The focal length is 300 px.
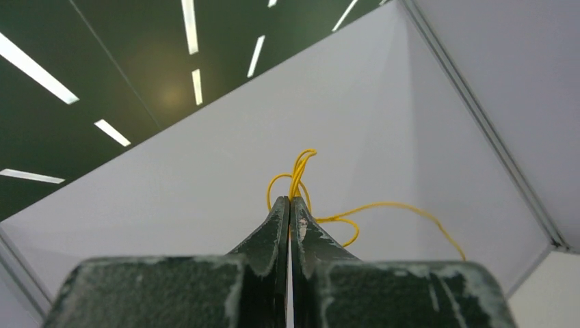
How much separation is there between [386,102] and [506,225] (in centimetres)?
55.2

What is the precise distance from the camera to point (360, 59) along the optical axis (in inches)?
33.85

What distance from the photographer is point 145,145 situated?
0.685 metres

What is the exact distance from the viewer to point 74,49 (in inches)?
32.49

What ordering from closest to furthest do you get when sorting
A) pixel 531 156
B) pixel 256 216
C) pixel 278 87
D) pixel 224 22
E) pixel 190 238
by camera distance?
pixel 190 238, pixel 256 216, pixel 278 87, pixel 531 156, pixel 224 22

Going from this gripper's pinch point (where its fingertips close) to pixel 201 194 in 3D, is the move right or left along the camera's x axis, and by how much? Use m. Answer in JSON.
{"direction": "left", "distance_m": 0.222}

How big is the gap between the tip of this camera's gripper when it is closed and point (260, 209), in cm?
60.1

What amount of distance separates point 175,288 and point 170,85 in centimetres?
109.4

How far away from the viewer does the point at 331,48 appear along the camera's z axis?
84.0 centimetres

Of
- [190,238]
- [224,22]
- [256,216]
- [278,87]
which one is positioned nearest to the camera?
[190,238]

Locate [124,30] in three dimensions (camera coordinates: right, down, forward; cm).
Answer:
(-49.8, -39.4, 85.6)

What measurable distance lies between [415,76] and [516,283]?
70.3 cm

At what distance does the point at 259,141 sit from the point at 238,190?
0.134 meters

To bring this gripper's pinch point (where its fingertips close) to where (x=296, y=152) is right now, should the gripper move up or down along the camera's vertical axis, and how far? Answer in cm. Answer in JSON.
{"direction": "up", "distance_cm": 5.0}

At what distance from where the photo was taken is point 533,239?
3.095ft

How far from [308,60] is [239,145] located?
307 mm

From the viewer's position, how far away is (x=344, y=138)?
816mm

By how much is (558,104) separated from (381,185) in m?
0.482

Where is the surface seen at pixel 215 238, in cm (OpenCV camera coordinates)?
(-19.0, 17.7, 70.2)

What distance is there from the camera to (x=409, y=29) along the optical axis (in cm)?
91.7

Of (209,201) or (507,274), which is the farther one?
(507,274)

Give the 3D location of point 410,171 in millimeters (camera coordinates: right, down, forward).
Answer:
(337, 21, 857)

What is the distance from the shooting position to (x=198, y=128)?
72.0 cm

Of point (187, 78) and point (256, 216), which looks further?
point (187, 78)

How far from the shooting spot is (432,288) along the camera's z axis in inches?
1.23

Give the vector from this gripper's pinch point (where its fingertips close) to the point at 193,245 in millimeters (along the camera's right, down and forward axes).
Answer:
(-234, 171, 538)

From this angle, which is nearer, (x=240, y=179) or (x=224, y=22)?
(x=240, y=179)
